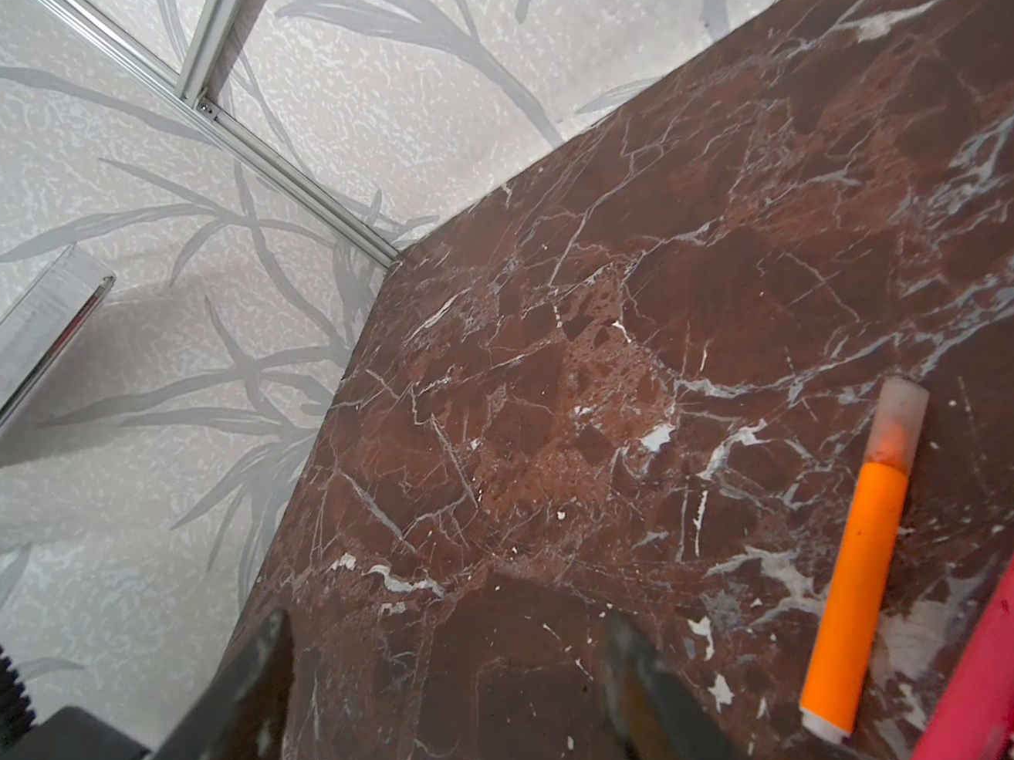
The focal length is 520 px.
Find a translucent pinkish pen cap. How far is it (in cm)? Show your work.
Pixel: (901, 397)
Edges: (887, 464), (908, 380)
Size in pixels = √((908 − 887)² + (464 − 380)²) = 87 px
Actual size ≈ 3.5 cm
Distance = focal length × actual size / size in pixels = 520 × 3.5 / 87 = 20.9 cm
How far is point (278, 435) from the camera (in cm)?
79.1
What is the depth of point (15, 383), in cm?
53.3
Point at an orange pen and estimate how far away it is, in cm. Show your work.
Pixel: (855, 593)
Edges: (821, 737), (907, 380)
Size in pixels = √((907 − 821)² + (737 − 380)²) = 367 px
Actual size ≈ 13.5 cm
Distance = focal length × actual size / size in pixels = 520 × 13.5 / 367 = 19.1 cm
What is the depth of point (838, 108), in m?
0.333
